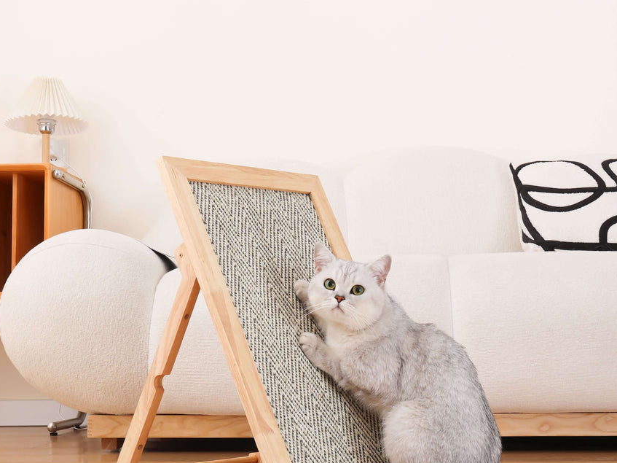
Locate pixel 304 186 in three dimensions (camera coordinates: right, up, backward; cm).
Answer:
(-1, 10, -164)

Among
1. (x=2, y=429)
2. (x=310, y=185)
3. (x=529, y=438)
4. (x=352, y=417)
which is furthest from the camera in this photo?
(x=2, y=429)

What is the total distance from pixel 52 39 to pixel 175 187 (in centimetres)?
185

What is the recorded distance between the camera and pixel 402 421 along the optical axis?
1.26 meters

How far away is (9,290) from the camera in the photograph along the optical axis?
1.81 metres

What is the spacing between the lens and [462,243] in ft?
8.03

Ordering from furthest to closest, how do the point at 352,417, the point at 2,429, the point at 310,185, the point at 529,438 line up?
the point at 2,429
the point at 529,438
the point at 310,185
the point at 352,417

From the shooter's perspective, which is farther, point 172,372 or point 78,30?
point 78,30

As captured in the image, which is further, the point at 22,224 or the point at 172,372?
the point at 22,224

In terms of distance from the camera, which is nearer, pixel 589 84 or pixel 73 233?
pixel 73 233

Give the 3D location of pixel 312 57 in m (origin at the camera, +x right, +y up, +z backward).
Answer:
(0.01, 0.66, -2.87)

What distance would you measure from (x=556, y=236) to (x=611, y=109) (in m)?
0.77

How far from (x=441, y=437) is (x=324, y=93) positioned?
1852mm

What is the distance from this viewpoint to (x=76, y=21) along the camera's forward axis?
9.49 ft

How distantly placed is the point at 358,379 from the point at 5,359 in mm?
1839

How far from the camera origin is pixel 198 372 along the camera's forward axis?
175cm

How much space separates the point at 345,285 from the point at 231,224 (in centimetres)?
25

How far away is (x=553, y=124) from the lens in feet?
9.21

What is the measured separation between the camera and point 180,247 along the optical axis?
1.37 m

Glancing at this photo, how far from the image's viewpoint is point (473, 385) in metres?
1.29

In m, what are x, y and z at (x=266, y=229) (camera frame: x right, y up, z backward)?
(-0.08, 0.00, -1.48)

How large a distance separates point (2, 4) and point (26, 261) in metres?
1.50

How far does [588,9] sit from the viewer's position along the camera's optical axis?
2837mm
